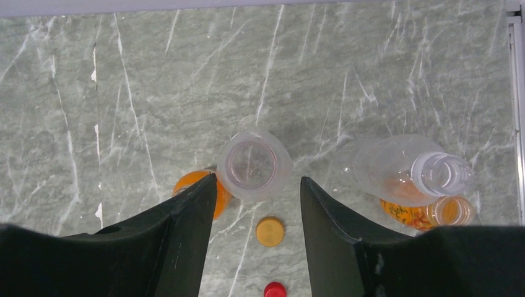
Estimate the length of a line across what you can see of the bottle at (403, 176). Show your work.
Physical size ≈ 6.0 cm
Edge pixels: (403, 135), (403, 205)
Size in the image = 205 - 135 = 70 px
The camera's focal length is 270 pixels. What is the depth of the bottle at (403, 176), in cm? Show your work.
Distance from the camera = focal length · physical size / size in the image = 270 · 6.0 / 70 = 23.1 cm
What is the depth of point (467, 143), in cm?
38.5
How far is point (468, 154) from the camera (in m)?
0.384
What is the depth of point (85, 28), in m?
0.381
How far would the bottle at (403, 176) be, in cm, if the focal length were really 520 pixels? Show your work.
Distance from the camera = focal length · physical size / size in the image = 520 · 6.0 / 70 = 44.6 cm
